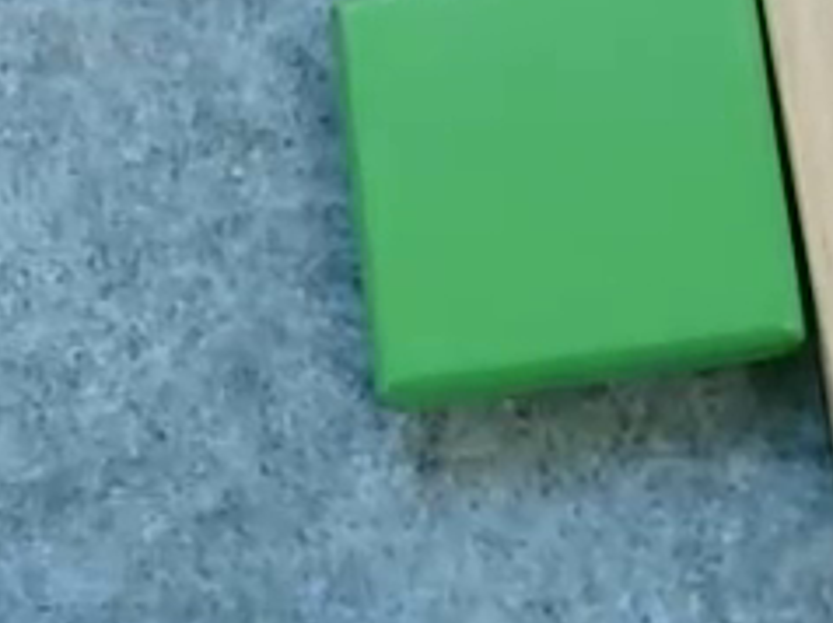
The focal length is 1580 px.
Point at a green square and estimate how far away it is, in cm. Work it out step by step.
Position in the image: (568, 162)
Opposite edges: (353, 202), (775, 136)
Size in the image = √((775 - 353)² + (202 - 136)²) = 427 px
True size ≈ 3.3 cm
Distance = focal length · true size / size in the image = 1580 · 3.3 / 427 = 12.2 cm
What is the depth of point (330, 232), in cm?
13.6
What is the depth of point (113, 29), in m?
0.139
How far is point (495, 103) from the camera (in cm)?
12.5
